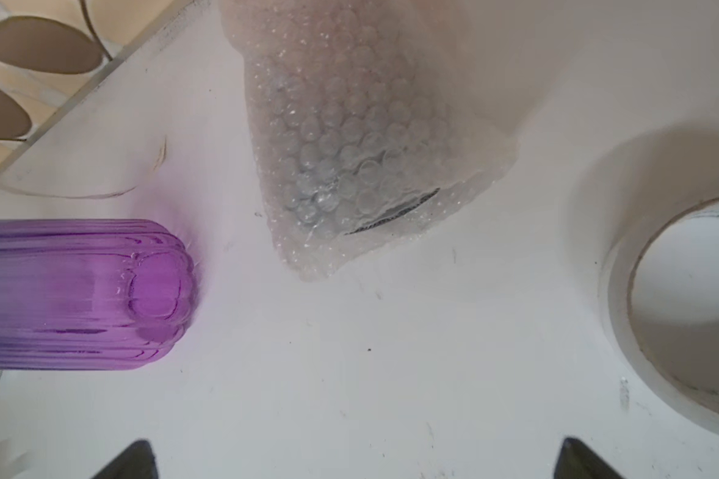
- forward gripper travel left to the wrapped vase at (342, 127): 4.2in
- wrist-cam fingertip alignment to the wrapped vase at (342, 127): left by 0.1in / up by 1.9in
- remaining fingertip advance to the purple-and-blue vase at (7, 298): 4.5in
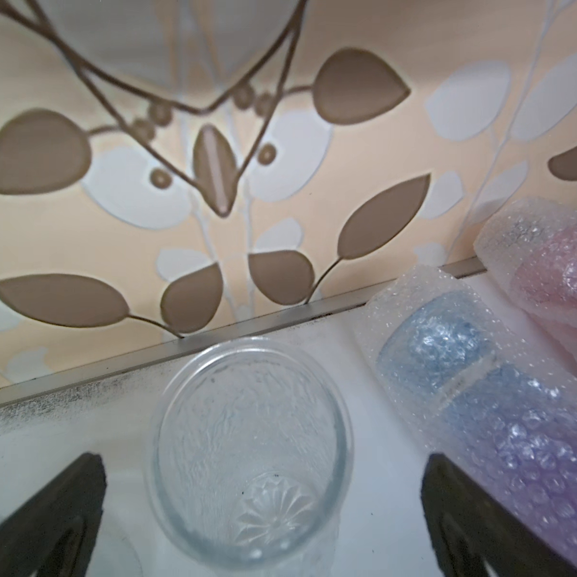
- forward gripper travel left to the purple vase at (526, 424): 3.0in
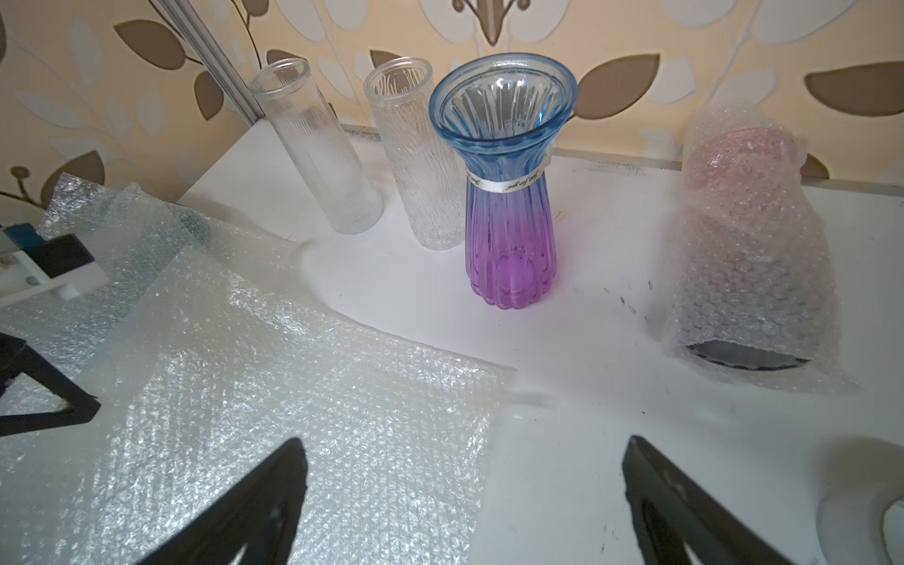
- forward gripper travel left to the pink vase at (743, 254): 7.0in
